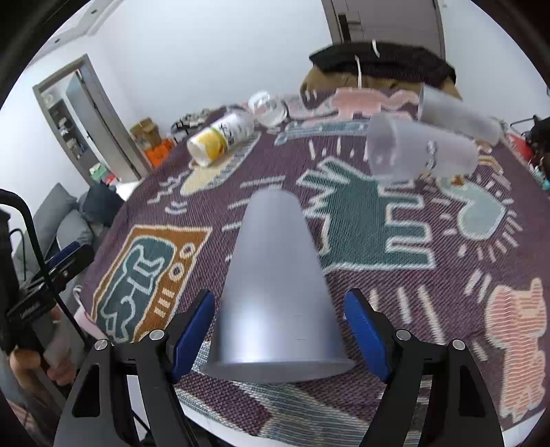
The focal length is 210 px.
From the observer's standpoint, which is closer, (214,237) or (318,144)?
(214,237)

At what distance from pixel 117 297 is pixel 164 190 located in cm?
22.0

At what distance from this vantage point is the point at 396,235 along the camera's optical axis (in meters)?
0.186

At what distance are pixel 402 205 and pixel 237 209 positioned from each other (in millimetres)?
200

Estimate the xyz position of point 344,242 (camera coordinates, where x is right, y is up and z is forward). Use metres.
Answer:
(0.064, -0.006, 0.198)

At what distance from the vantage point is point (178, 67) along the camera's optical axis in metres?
1.372

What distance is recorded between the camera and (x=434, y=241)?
169mm

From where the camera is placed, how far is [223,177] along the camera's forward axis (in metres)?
0.328

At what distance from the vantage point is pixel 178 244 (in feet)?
0.836

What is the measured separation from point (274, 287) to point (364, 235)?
0.438 ft

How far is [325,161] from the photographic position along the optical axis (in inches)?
11.32

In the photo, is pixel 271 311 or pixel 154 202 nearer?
pixel 271 311

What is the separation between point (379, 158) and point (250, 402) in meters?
0.278

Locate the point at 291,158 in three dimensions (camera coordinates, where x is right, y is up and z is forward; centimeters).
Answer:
(2.0, 12.0, 31.3)

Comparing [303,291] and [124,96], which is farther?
[124,96]

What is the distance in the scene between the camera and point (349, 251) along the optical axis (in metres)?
0.190

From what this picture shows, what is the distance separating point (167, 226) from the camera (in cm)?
28.8

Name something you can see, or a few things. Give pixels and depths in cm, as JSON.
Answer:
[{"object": "frosted cup", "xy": [275, 289], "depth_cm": 9.7}]
